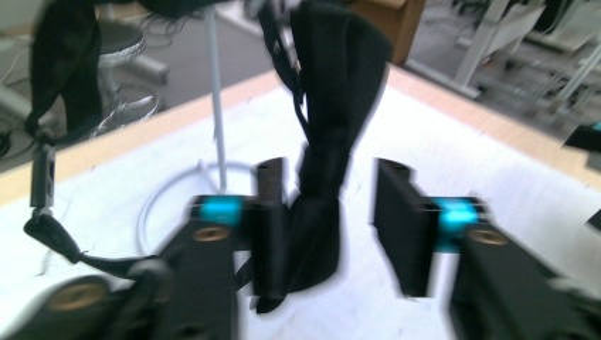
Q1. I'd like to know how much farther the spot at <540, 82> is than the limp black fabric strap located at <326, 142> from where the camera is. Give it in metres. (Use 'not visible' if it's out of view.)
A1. The spot at <540, 82> is farther from the camera than the limp black fabric strap located at <326, 142> by 1.94 metres.

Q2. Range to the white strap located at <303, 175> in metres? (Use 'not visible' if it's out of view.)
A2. not visible

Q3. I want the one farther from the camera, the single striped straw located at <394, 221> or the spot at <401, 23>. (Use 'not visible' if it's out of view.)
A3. not visible

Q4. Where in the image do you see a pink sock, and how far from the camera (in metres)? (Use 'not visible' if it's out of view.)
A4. not visible

